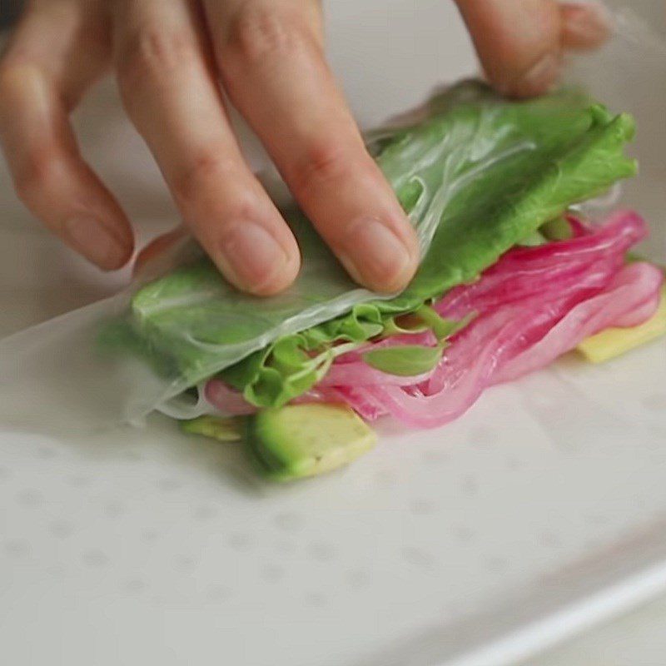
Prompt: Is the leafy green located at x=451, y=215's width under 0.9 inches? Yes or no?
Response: no

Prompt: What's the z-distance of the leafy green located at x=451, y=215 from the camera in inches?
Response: 16

